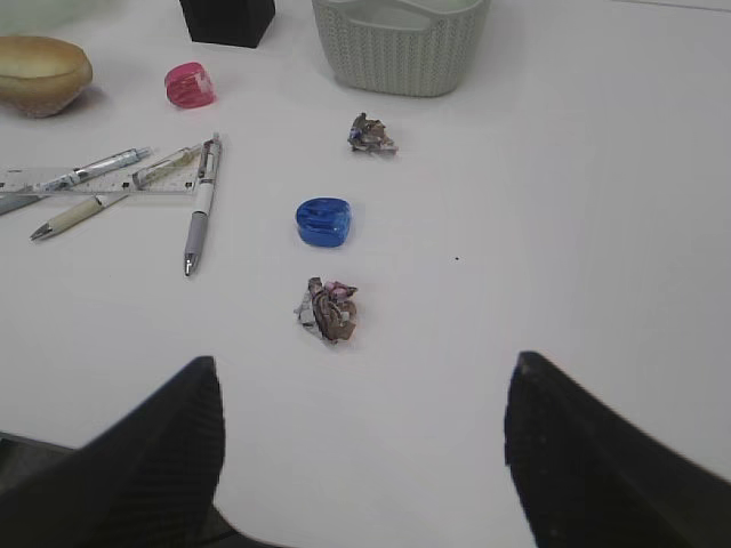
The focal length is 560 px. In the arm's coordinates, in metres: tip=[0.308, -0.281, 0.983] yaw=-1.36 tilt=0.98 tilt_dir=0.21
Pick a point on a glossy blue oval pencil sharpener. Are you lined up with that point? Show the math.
Glossy blue oval pencil sharpener: pixel (323, 217)
Spot straight below the gripper: (360, 512)
Gap right in the image ≈ -0.025 m
Gap up in the image ≈ 0.203 m
Image right, in the arm's axes = (cos(yaw), sin(yaw)) = (cos(-1.36), sin(-1.36)) = (0.209, -0.978)
Image up, in the arm's axes = (-sin(yaw), cos(yaw)) = (0.978, 0.209)
Move = gap right × image right + gap up × image up = -0.025 × (0.209, -0.978) + 0.203 × (0.978, 0.209) = (0.193, 0.067) m
Target = tip + move = (0.308, -0.281) + (0.193, 0.067) = (0.501, -0.214) m
Length of the move = √(0.193² + 0.067²) = 0.204 m
Lined up (within 0.02 m)? 0.204 ≥ 0.02, so no
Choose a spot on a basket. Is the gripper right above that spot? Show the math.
Basket: pixel (386, 46)
Spot straight below the gripper: (360, 512)
Gap right in the image ≈ 0.027 m
Gap up in the image ≈ 0.357 m
Image right, in the arm's axes = (cos(yaw), sin(yaw)) = (cos(-1.36), sin(-1.36)) = (0.209, -0.978)
Image up, in the arm's axes = (-sin(yaw), cos(yaw)) = (0.978, 0.209)
Move = gap right × image right + gap up × image up = 0.027 × (0.209, -0.978) + 0.357 × (0.978, 0.209) = (0.355, 0.048) m
Target = tip + move = (0.308, -0.281) + (0.355, 0.048) = (0.663, -0.233) m
Length of the move = √(0.355² + 0.048²) = 0.358 m
Lined up (within 0.02 m)? 0.358 ≥ 0.02, so no
